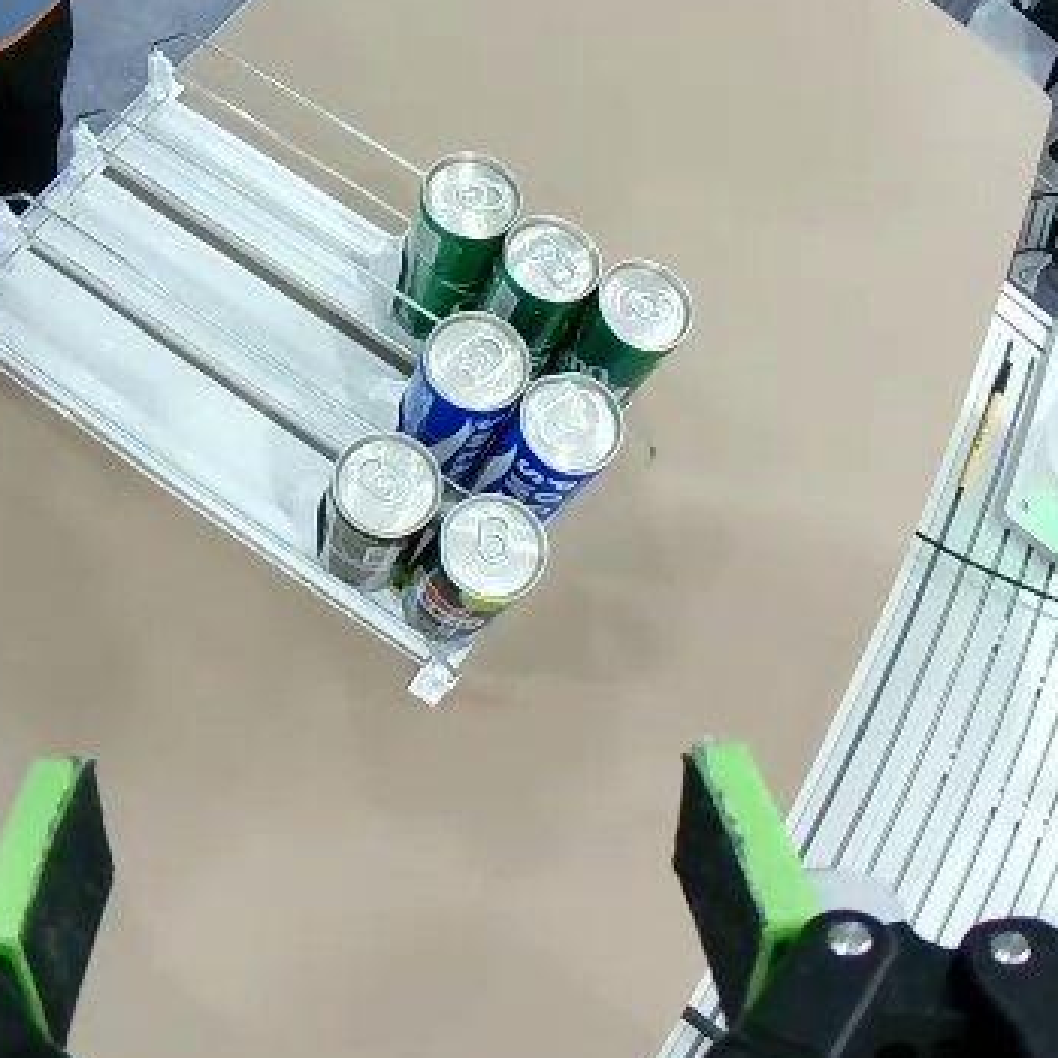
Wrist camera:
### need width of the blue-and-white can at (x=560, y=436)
47 mm

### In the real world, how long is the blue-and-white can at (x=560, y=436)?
70 mm

